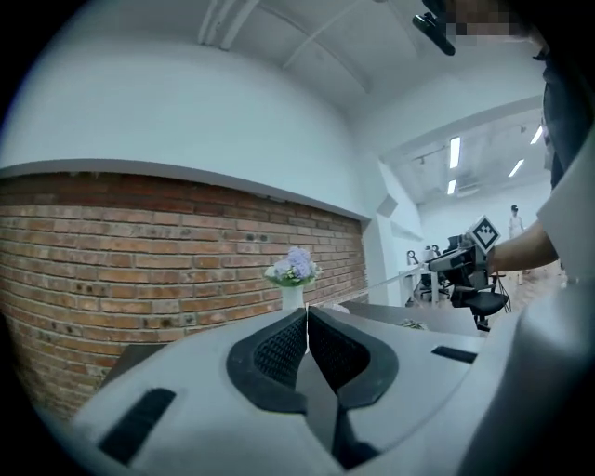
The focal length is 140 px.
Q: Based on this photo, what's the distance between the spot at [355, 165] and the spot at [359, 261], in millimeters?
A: 976 mm
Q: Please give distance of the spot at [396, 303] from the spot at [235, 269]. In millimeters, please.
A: 1519 mm
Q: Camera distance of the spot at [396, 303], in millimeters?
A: 1212 mm
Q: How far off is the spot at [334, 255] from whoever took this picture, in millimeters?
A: 1026 mm
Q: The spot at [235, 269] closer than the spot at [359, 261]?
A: yes
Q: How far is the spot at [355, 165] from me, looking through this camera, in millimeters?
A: 1318 mm
